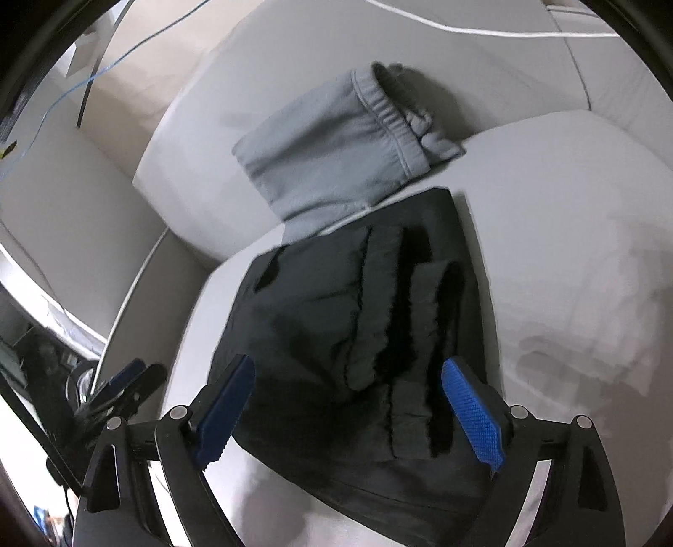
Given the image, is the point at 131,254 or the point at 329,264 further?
the point at 131,254

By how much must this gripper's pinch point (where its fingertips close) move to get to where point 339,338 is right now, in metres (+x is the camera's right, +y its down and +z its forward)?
(-0.002, 0.001, 0.054)

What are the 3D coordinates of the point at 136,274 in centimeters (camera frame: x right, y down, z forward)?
(-59.2, -3.2, 57.8)

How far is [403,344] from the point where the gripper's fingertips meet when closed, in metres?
0.048

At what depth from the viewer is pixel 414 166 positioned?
27.9 centimetres

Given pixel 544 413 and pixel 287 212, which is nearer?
pixel 544 413

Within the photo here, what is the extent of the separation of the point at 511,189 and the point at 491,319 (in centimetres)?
14.5

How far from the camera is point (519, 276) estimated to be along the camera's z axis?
6.40 inches

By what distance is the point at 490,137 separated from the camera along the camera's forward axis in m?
0.271

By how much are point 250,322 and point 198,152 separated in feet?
1.438

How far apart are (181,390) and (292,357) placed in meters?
0.385

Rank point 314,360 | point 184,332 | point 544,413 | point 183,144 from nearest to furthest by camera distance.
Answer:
1. point 544,413
2. point 314,360
3. point 183,144
4. point 184,332

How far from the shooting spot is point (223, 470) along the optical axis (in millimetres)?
223

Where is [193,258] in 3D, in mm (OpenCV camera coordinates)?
(-455, -84, 704)

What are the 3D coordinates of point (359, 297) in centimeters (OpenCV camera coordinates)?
(1.4, 0.9, 19.2)

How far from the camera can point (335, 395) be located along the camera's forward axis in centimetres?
16.4

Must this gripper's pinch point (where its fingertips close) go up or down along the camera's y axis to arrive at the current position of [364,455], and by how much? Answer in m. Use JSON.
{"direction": "down", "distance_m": 0.069}

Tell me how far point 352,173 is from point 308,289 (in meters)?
0.188

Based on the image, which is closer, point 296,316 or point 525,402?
point 525,402

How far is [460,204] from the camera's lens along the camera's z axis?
23.7 cm

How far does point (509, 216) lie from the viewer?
19.4 cm

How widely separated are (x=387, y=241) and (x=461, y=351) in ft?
0.346

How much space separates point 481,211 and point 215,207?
561mm

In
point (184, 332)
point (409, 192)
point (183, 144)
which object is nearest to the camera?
point (409, 192)

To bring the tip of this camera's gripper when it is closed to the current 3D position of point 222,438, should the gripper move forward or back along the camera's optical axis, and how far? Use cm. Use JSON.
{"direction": "back", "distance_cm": 5.9}

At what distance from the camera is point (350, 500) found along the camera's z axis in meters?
0.128

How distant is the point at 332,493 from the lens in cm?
13.9
